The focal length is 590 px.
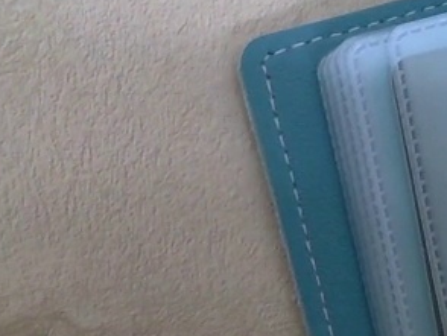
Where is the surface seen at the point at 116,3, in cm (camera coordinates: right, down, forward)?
(-1.7, -2.6, 9.4)

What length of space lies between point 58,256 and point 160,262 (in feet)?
0.054

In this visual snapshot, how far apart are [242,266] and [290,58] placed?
35 mm

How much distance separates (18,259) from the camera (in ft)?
0.308

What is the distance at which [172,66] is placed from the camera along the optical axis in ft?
0.315

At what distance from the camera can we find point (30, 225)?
9.4 centimetres

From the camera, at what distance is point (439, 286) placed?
0.091 meters

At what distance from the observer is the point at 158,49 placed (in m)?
0.096

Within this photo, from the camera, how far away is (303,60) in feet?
0.315

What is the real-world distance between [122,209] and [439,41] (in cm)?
5.5

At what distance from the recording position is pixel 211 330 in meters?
0.099

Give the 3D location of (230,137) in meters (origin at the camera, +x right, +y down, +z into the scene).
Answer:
(0.001, -0.005, 0.098)

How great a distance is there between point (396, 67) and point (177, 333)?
0.180ft

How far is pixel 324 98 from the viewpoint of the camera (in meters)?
0.095

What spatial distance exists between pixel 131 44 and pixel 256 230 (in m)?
0.036

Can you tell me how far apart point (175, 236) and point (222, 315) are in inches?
0.61

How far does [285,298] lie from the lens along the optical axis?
10.0cm

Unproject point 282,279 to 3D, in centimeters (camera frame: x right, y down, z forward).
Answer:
(1.0, 1.9, 10.0)
